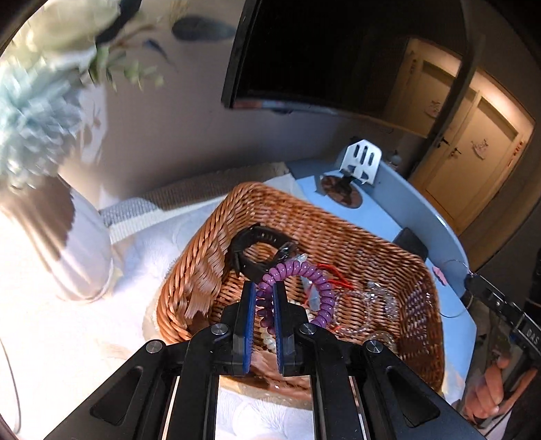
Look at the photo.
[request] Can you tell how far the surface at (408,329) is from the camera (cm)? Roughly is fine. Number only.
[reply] 21
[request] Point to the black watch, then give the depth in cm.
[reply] (256,251), 23 centimetres
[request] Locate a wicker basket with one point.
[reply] (208,244)
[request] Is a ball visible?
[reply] no
